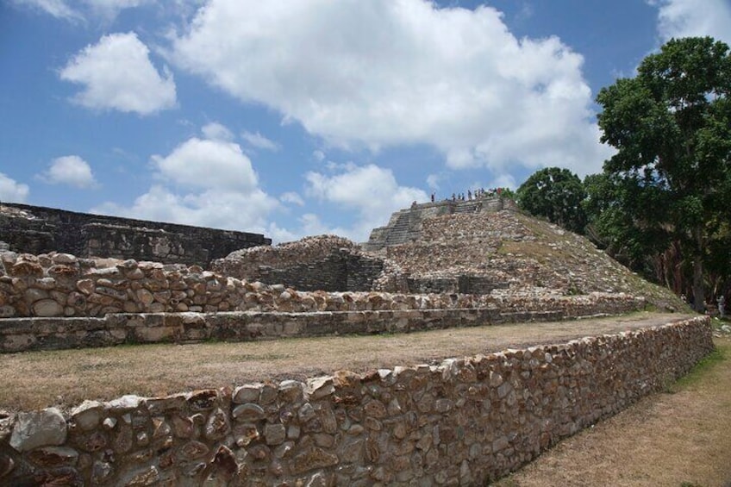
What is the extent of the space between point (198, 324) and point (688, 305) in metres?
27.5

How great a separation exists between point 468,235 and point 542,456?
24.2 metres

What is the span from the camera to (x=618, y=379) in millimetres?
9398

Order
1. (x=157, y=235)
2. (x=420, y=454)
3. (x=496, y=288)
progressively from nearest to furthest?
1. (x=420, y=454)
2. (x=157, y=235)
3. (x=496, y=288)

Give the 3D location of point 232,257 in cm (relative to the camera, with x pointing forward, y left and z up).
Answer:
(1487, 358, -37)

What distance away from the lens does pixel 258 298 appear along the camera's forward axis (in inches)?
276

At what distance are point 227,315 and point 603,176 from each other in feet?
84.5

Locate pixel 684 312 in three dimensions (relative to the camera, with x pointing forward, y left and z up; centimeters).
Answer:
(2400, -1387, -299)

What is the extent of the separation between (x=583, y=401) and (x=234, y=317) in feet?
16.7

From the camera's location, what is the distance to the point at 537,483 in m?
5.71

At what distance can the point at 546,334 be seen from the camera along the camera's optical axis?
30.9 feet

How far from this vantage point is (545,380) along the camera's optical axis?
22.6 feet

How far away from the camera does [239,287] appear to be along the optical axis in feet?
22.5

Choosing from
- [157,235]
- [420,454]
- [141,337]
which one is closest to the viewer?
[420,454]

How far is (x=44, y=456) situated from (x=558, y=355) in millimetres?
6219

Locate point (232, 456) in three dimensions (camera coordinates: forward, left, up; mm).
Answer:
(3354, 808, -1292)

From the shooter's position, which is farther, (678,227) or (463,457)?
(678,227)

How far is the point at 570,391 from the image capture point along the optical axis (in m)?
7.57

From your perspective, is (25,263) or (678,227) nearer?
(25,263)

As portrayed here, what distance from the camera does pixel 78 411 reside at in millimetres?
2846

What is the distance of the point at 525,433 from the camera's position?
20.7ft

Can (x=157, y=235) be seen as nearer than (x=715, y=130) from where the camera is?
Yes

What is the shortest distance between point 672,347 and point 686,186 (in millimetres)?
16191
